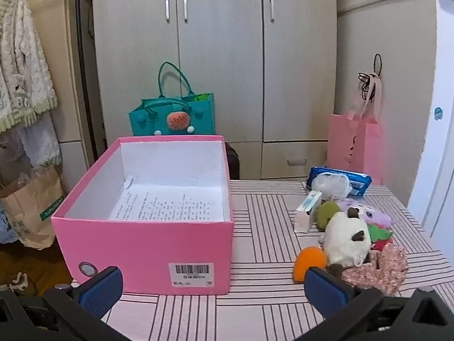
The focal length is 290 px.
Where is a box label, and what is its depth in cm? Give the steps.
Pixel: (184, 274)
Endpoints: (170, 275), (213, 275)
Size in the image = 213 - 170 = 43 px
Physical size ≈ 5.0 cm
Depth = focal length × physical size / size in the image = 290 × 5.0 / 43 = 33.7 cm
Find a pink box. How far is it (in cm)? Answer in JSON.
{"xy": [150, 210], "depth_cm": 50.9}
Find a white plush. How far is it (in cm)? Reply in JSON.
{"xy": [345, 252], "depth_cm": 34.1}
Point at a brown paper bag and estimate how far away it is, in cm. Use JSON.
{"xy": [29, 206], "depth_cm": 110.2}
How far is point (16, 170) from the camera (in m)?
1.356
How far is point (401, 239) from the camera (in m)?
0.417
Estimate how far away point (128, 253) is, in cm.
30.3
